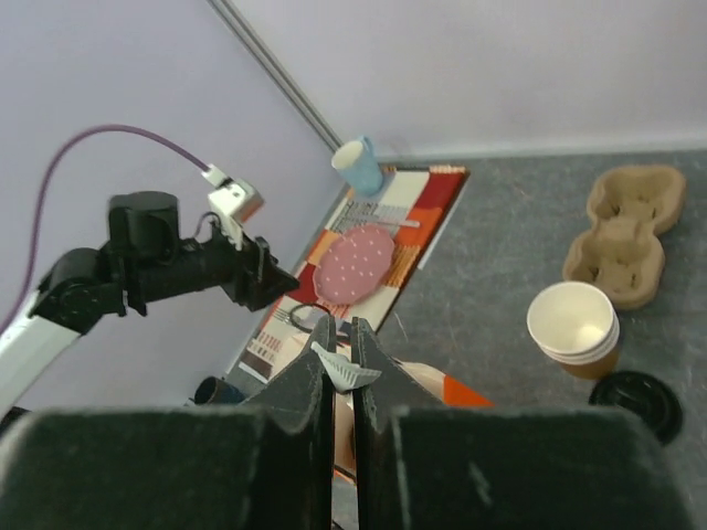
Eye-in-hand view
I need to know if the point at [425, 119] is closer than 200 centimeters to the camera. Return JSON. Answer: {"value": true}
